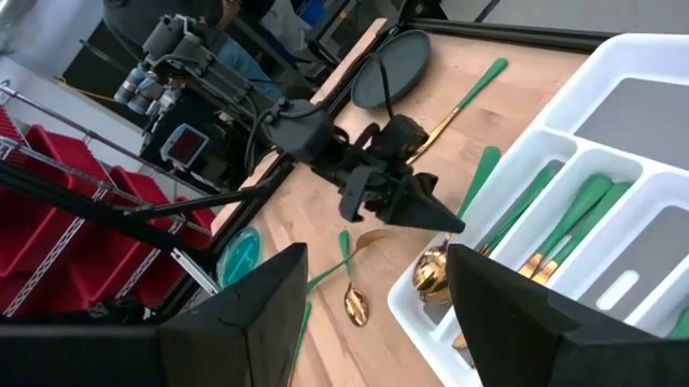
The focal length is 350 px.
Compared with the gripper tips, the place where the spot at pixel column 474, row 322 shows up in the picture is lower.
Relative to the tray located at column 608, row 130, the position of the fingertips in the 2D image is lower.
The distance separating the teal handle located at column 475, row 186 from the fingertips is 33.9 cm.
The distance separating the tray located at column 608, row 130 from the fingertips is 38.4 cm.
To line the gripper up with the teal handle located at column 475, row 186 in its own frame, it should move 14.3 cm right and 8.1 cm down.
